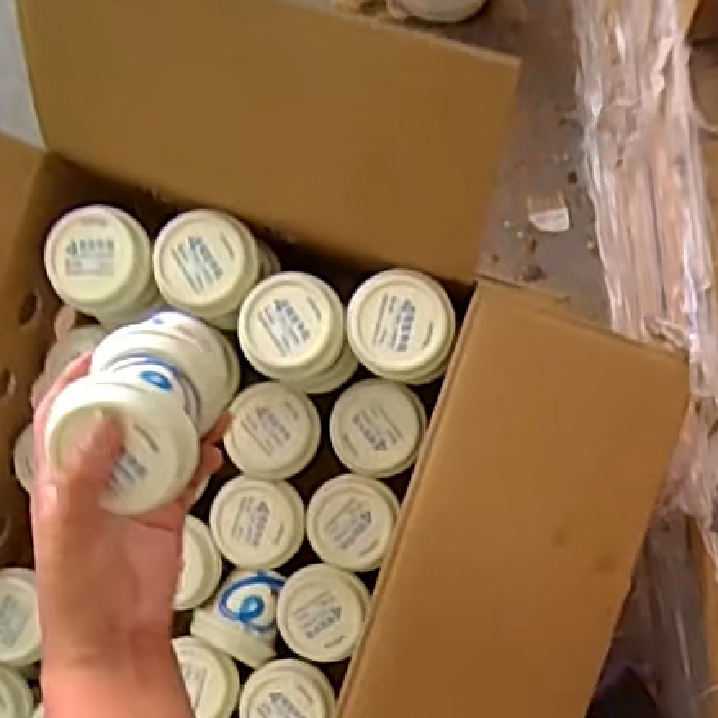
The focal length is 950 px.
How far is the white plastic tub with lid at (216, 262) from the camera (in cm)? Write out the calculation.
Edge pixels: (160, 230), (247, 294)
Physical span ≈ 7.6 cm
Apparent span = √((247 − 160)² + (294 − 230)²) = 108 px
Depth = focal length × physical span ÷ apparent span = 950 × 7.6 ÷ 108 = 66.9 cm
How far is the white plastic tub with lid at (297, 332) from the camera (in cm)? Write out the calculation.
Edge pixels: (306, 273), (306, 392)
Physical span ≈ 8.4 cm
Apparent span = 392 − 273 = 119 px
Depth = focal length × physical span ÷ apparent span = 950 × 8.4 ÷ 119 = 67.1 cm
